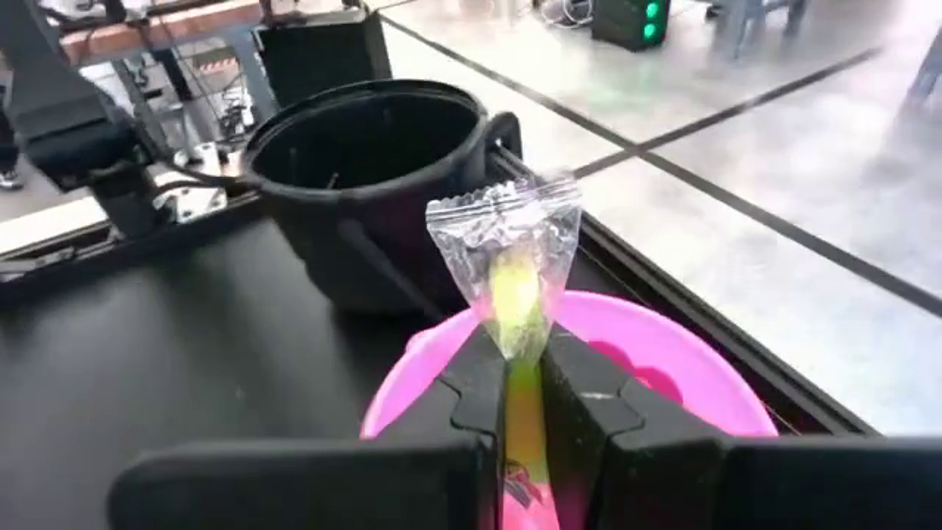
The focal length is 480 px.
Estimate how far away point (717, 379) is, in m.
0.186
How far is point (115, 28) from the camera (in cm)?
139.4
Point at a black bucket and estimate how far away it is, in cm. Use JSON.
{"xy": [377, 147], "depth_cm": 42.6}
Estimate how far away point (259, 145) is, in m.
0.350
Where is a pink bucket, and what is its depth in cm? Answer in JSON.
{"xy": [639, 339], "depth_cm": 21.8}
